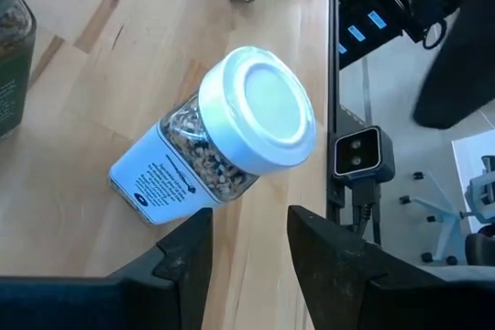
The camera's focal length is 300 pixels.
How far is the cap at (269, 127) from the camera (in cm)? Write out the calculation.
True span ≈ 4.2 cm
Edges: (215, 65), (300, 162)
Span in the image = √((300 − 215)² + (162 − 65)²) = 129 px
Depth = focal length × true span / span in the image = 300 × 4.2 / 129 = 9.8 cm
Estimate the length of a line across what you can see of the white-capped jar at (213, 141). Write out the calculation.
True span ≈ 3.9 cm
Edges: (179, 105), (253, 182)
Span in the image = √((253 − 179)² + (182 − 105)²) = 107 px
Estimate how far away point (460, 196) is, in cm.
256.5
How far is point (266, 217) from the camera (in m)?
0.231
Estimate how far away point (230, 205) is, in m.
0.214
